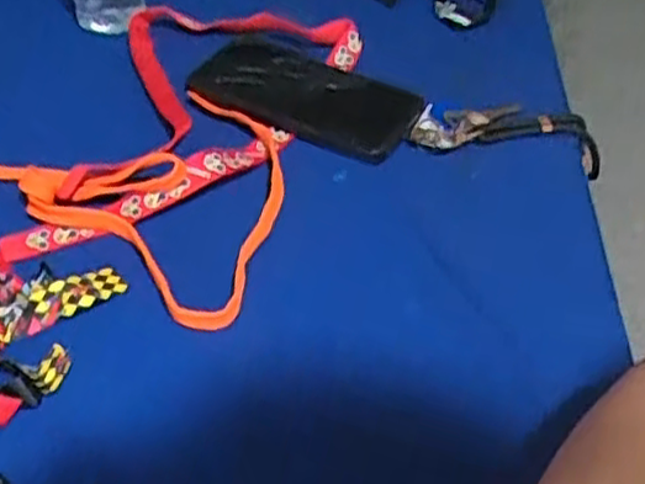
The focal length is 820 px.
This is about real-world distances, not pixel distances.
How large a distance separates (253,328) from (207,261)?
0.09 m

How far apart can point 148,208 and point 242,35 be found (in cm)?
21.5

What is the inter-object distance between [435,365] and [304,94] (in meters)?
0.30

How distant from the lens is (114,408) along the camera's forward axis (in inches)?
17.21

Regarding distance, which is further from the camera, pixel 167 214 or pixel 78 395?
pixel 167 214

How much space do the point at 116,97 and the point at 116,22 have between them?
0.08m

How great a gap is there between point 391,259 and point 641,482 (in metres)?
0.22

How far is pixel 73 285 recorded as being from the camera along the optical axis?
0.46 m

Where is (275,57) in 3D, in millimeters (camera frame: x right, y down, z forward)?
(-38, -149, 664)

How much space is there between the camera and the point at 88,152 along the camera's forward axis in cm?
77.7

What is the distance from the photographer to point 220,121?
1.940 feet

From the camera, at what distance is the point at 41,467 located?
1.321 ft

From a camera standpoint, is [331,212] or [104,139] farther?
[104,139]

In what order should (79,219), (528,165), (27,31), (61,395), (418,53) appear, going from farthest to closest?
1. (418,53)
2. (27,31)
3. (528,165)
4. (79,219)
5. (61,395)

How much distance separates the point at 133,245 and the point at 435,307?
18.4cm

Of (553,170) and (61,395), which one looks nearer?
(61,395)

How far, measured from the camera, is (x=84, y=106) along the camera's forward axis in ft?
2.44

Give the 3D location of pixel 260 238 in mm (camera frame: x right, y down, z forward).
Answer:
(-38, -2, 505)

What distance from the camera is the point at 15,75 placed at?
0.75 meters

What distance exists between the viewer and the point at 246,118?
0.58 meters

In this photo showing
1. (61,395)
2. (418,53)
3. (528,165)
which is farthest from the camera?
(418,53)

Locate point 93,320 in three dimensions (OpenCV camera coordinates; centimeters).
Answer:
(-12.8, 4.4, 45.5)

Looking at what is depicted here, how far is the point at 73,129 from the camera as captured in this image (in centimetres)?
76.5
